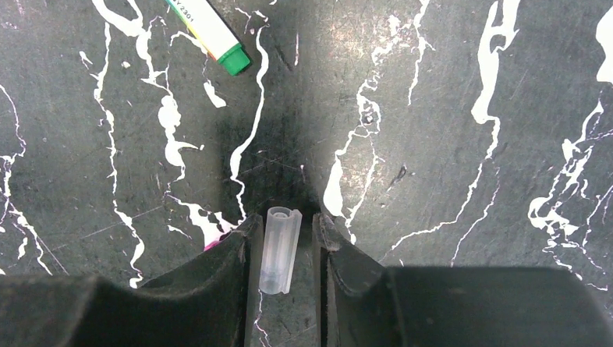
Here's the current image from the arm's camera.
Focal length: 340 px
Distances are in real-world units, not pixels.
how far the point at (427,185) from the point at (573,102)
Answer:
around 6.9 cm
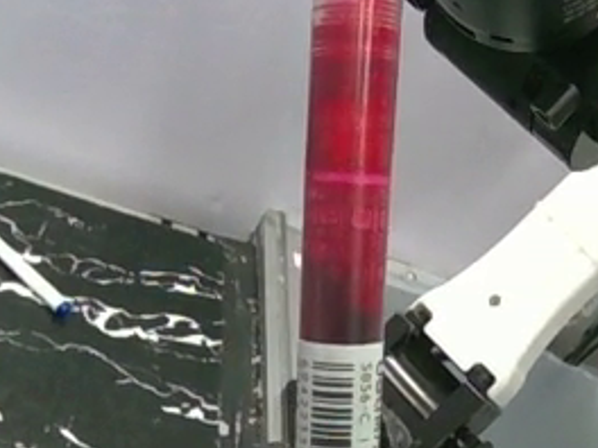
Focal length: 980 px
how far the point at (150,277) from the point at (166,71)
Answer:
around 14.9 cm
